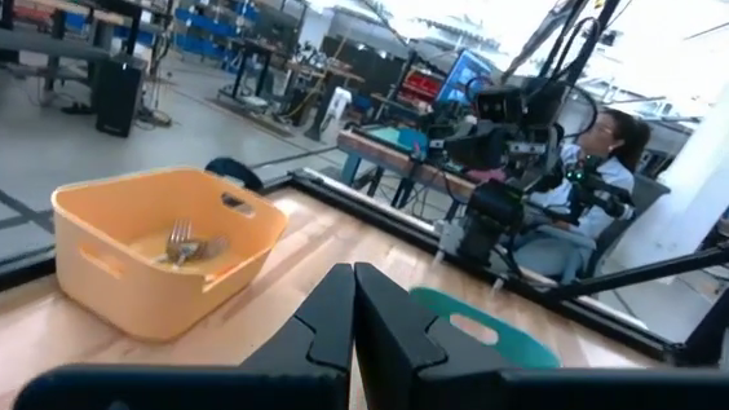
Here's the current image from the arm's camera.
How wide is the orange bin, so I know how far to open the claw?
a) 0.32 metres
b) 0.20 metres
b
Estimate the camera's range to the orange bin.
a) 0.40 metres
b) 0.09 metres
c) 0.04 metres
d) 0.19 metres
a
